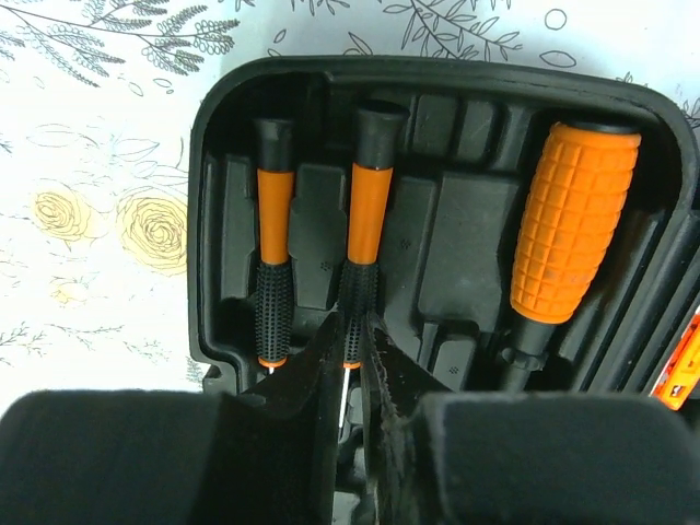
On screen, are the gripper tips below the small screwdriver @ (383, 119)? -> yes
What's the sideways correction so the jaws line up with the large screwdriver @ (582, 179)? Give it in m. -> right 0.064 m
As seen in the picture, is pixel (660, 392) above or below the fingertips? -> below
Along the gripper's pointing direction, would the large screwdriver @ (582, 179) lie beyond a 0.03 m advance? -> no
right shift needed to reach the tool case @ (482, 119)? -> yes
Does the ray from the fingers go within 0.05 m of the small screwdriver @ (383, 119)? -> no
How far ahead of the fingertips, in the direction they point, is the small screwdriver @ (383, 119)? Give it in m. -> ~0.025 m
